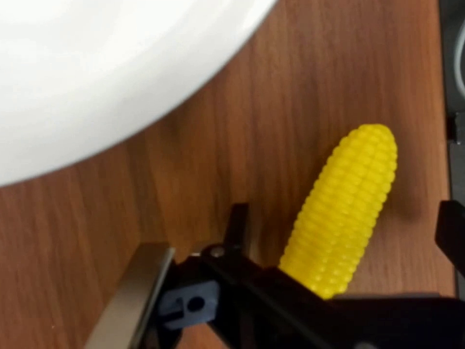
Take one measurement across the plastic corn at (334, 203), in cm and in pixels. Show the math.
True size ≈ 3.1 cm
Edges: (310, 193), (376, 221)
Size in pixels = √((376 - 310)² + (221 - 193)²) = 72 px
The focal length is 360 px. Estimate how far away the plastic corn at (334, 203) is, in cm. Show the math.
Depth = focal length · true size / size in pixels = 360 · 3.1 / 72 = 15.5 cm
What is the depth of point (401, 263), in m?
0.18
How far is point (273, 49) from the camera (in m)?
0.16
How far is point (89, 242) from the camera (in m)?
0.15
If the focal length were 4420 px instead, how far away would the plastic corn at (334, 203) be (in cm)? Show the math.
Depth = focal length · true size / size in pixels = 4420 · 3.1 / 72 = 190.3 cm
